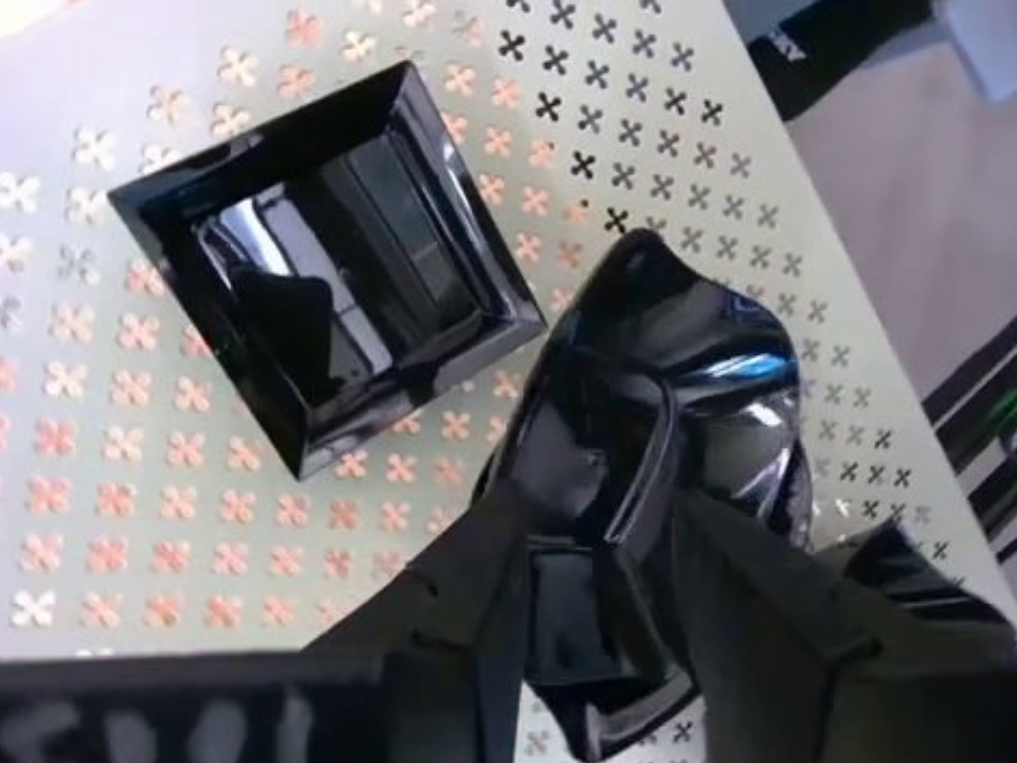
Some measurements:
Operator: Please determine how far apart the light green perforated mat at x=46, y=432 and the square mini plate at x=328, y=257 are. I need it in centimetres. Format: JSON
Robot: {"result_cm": 6.3}
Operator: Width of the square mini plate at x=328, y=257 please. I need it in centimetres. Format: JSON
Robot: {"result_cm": 6.1}
